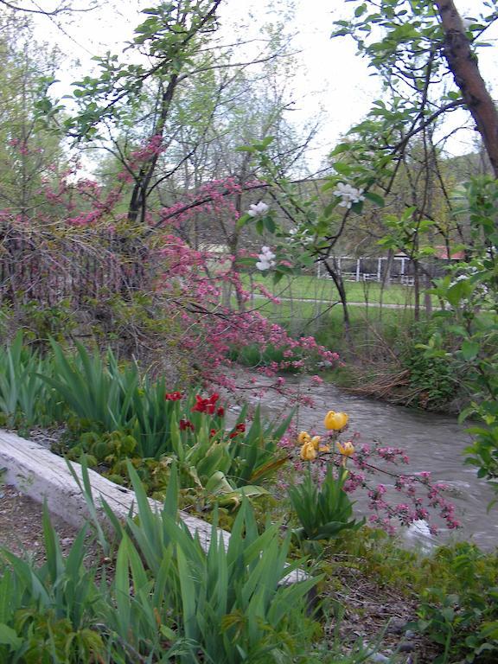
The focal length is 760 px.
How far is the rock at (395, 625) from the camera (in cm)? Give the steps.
Edge pixels: (387, 625), (406, 625)
Real size ≈ 8.6 cm
Size in the image = 406 - 387 = 19 px
Depth = focal length · real size / size in the image = 760 · 8.6 / 19 = 344.0 cm
